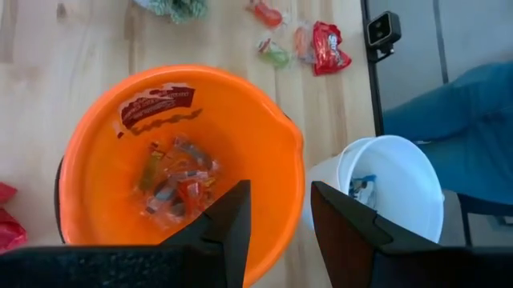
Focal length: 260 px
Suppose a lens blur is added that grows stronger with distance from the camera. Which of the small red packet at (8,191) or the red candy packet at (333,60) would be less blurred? The small red packet.
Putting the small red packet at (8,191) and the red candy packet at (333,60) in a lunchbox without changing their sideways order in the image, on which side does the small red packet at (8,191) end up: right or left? Left.
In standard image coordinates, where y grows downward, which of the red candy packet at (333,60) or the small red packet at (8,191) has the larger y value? The small red packet.
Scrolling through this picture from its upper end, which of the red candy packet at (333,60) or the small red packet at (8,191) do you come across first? The red candy packet.
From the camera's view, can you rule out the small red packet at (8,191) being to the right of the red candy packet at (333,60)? Yes.
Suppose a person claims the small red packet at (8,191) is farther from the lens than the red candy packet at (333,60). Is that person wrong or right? Wrong.
